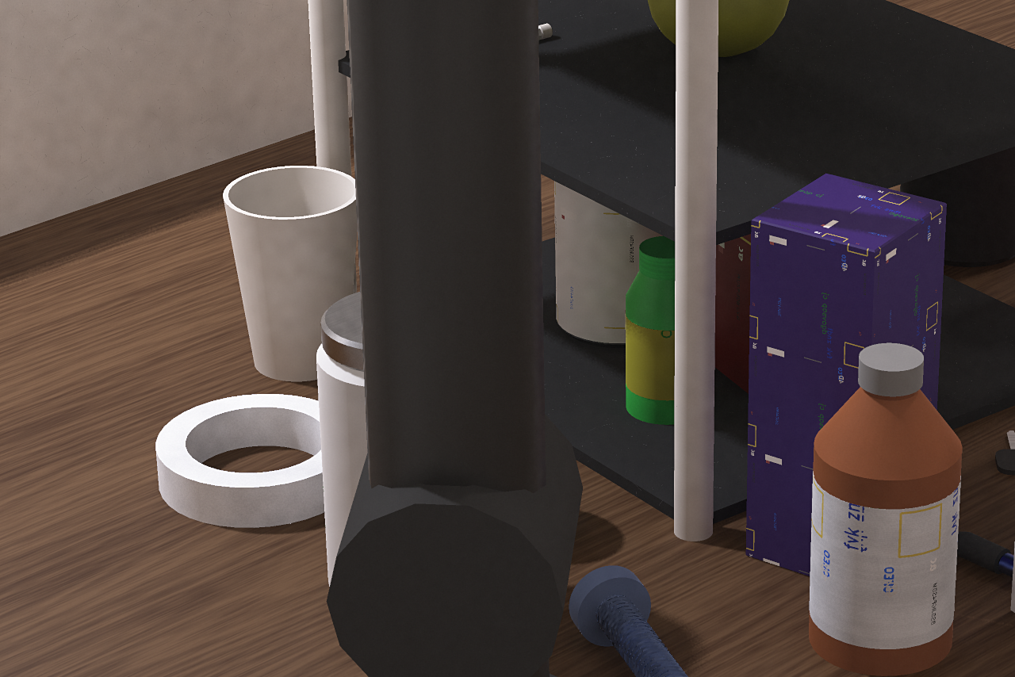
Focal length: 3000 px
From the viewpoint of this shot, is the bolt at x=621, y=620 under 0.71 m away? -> no
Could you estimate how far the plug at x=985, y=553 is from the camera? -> Roughly 1.51 m from the viewpoint.
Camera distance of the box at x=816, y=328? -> That's 1.45 m.
